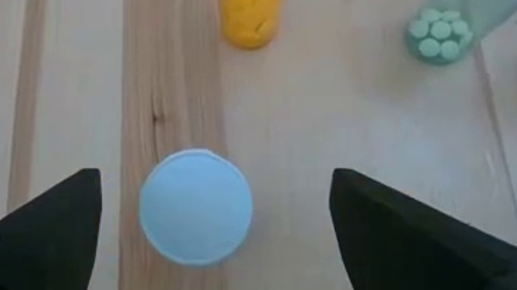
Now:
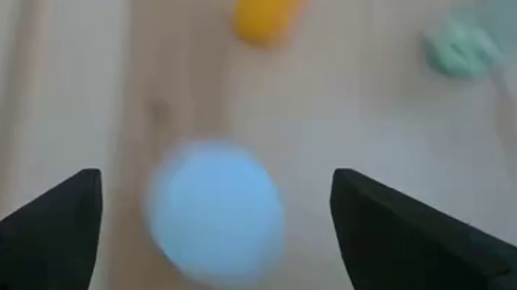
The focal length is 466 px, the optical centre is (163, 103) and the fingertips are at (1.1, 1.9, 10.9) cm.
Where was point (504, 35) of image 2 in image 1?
[475, 19]
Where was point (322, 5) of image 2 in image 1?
[304, 4]
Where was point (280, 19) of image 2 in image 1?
[261, 24]
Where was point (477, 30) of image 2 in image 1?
[450, 17]
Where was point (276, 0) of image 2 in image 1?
[253, 10]
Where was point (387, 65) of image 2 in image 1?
[368, 56]
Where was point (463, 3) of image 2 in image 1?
out of view
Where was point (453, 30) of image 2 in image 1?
[427, 19]
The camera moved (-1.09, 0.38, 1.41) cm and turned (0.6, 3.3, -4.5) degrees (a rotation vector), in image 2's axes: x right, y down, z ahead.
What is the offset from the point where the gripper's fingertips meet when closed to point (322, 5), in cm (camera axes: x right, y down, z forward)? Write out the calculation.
Same point in image 1: (304, 4)
Lens distortion: small
With the camera's turn undone = (304, 4) rotated by (-0.6, -3.3, 4.5) degrees = (282, 21)
Shift in x = 282 - 322 = -40 px
Pixels from centre = 282 - 163 = 119 px
Depth = (focal length × move right - pixels from centre × move ahead) / shift = (466 × (-1.09) - 119 × 1.41) / (-40) = (-507.94 - 167.79) / (-40) = -675.73 / (-40) = 16.9 cm
Right of the camera = (x - centre x) × depth / focal length = (322 - 163) × 16.9 / 466 = 5.8 cm
Down from the camera = (y - centre y) × depth / focal length = (5 - 103) × 16.9 / 466 = -3.6 cm
Offset = (right, down, depth) - fingertips = (5.8, -3.6, 16.9) - (1.1, 1.9, 10.9) = (4.7, -5.5, 6.0) cm
Between the fingers? no
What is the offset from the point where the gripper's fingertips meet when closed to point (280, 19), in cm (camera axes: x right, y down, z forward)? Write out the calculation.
Same point in image 1: (261, 24)
Lens distortion: small
With the camera's turn undone = (261, 24) rotated by (-0.6, -3.3, 4.5) degrees = (239, 37)
Shift in x = 239 - 280 = -41 px
Pixels from centre = 239 - 163 = 76 px
Depth = (focal length × move right - pixels from centre × move ahead) / shift = (466 × (-1.09) - 76 × 1.41) / (-41) = (-507.94 - 107.16) / (-41) = -615.1 / (-41) = 15.0 cm
Right of the camera = (x - centre x) × depth / focal length = (280 - 163) × 15.0 / 466 = 3.8 cm
Down from the camera = (y - centre y) × depth / focal length = (19 - 103) × 15.0 / 466 = -2.7 cm
Offset = (right, down, depth) - fingertips = (3.8, -2.7, 15.0) - (1.1, 1.9, 10.9) = (2.7, -4.6, 4.1) cm
Between the fingers? no
